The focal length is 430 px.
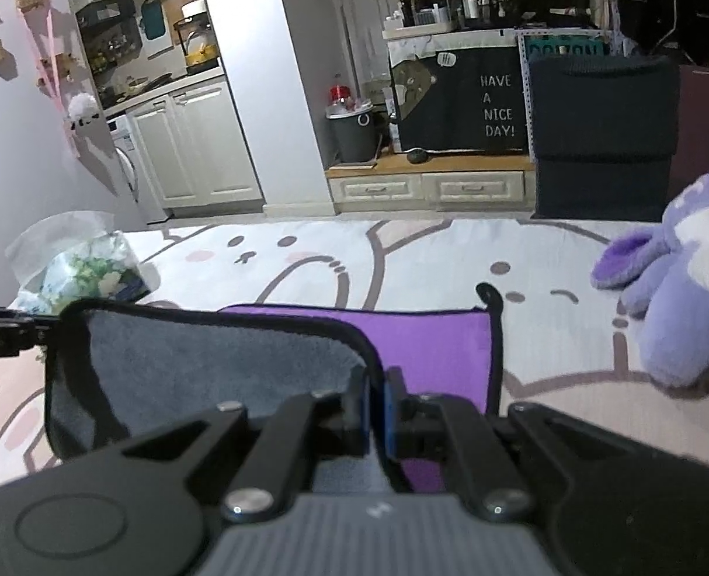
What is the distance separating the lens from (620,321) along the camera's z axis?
30.3cm

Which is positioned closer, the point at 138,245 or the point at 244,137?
the point at 138,245

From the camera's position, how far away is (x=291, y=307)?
0.414 metres

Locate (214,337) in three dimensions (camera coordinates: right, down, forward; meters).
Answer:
(-0.063, 0.022, 0.188)

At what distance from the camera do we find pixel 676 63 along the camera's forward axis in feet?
2.307

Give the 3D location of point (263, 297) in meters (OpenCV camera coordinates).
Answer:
(-0.095, 0.010, 0.446)

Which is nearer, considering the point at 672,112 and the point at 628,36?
the point at 672,112

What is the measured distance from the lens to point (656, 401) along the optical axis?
0.773 feet

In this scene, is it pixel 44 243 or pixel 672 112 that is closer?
pixel 44 243

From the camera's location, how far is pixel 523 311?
343 mm

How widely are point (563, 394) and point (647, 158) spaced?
909mm

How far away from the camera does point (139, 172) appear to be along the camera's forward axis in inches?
105.55

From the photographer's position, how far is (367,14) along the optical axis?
6.651 ft

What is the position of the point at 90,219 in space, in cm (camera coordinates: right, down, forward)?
(-33.8, -8.5, 47.6)

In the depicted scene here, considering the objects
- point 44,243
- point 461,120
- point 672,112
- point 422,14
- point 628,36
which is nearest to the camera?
point 44,243

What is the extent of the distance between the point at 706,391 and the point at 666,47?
67.15 inches

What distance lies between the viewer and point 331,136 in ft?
7.190

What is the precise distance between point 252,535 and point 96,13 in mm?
3344

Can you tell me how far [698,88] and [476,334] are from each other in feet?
5.063

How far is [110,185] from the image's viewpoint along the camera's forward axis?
1.129 metres

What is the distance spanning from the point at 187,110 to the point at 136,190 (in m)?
0.857

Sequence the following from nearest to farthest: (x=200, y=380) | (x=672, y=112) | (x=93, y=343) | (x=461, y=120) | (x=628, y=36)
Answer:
1. (x=200, y=380)
2. (x=93, y=343)
3. (x=672, y=112)
4. (x=628, y=36)
5. (x=461, y=120)

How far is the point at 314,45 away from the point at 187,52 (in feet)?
2.918
